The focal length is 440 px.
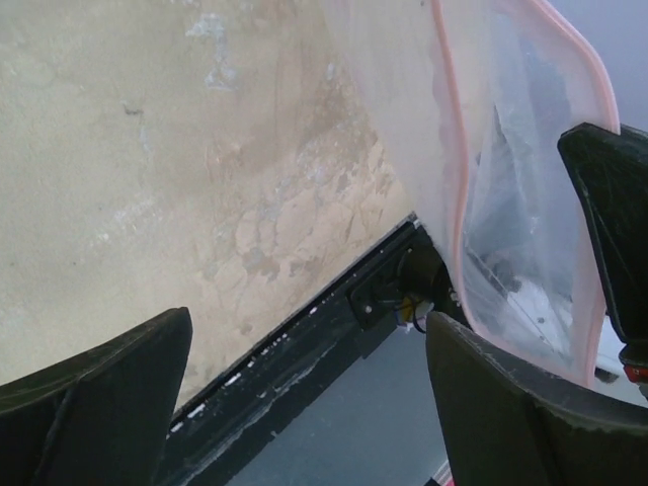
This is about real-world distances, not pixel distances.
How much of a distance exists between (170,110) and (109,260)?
12.7 centimetres

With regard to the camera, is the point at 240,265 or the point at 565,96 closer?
the point at 565,96

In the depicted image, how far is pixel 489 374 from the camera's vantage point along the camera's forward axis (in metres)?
0.089

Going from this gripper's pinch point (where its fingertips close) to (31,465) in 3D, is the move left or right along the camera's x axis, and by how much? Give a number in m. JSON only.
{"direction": "left", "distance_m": 0.040}

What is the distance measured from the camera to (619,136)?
0.146m

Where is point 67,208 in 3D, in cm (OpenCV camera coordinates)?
(-18.5, -2.5, 31.5)

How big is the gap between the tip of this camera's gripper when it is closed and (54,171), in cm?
25.1

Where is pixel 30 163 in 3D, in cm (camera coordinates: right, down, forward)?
(-19.7, -5.3, 29.4)

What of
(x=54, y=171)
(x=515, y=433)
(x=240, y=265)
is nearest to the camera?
(x=515, y=433)

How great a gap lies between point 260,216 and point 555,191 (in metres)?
0.292

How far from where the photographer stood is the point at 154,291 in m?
0.375

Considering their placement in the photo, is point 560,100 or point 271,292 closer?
point 560,100

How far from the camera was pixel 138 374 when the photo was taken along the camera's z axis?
105mm

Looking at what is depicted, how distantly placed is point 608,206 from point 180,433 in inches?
16.49

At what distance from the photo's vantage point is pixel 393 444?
2.251ft

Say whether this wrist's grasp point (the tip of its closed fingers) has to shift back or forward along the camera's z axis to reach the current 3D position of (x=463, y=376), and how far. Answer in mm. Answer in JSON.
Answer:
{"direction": "back", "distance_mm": 43}

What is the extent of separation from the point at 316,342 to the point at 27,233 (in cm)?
31.1

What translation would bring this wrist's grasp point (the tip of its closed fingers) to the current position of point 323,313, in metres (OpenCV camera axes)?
(0.005, 0.056, 0.355)

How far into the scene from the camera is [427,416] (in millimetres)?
730

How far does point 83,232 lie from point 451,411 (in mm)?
305

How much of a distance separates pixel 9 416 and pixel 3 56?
0.959 feet

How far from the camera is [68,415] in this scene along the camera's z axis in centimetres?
7.7

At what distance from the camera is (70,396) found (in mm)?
78

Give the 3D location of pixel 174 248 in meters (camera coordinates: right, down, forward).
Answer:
(-0.128, 0.005, 0.375)

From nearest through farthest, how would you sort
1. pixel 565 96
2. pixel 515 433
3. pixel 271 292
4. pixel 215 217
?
1. pixel 515 433
2. pixel 565 96
3. pixel 215 217
4. pixel 271 292

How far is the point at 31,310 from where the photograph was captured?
320 mm

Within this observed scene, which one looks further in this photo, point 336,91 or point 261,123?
point 336,91
